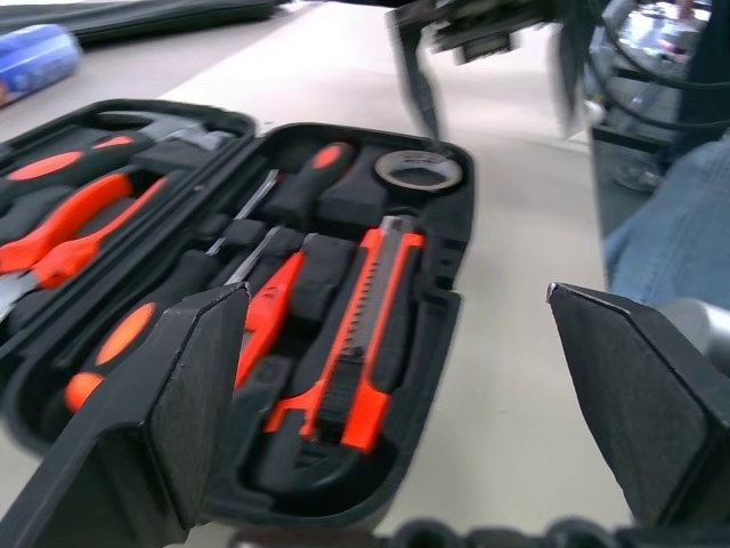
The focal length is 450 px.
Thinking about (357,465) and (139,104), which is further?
(139,104)

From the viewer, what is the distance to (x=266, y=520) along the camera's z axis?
0.406 ft

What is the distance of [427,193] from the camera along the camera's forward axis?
255 mm

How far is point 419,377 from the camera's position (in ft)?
0.52

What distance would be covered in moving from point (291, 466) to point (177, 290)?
92mm

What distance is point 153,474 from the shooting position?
2.42 inches

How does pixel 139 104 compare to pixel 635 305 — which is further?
pixel 139 104

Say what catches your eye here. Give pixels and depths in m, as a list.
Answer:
- tape roll (418,170): 0.278 m

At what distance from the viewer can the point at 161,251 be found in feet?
0.69

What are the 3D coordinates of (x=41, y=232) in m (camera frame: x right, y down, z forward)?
(-0.154, -0.022, 0.213)

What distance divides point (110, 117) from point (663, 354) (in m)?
0.36

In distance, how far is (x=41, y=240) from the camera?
0.21 metres

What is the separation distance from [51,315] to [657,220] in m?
0.95

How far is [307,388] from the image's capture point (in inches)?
6.59

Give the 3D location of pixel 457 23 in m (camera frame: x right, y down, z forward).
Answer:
(0.056, -0.152, 0.265)

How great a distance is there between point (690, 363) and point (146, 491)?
3.14 inches

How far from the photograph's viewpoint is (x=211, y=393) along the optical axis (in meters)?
0.08

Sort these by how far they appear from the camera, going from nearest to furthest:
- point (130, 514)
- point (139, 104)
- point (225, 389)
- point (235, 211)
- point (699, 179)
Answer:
point (130, 514) → point (225, 389) → point (235, 211) → point (139, 104) → point (699, 179)
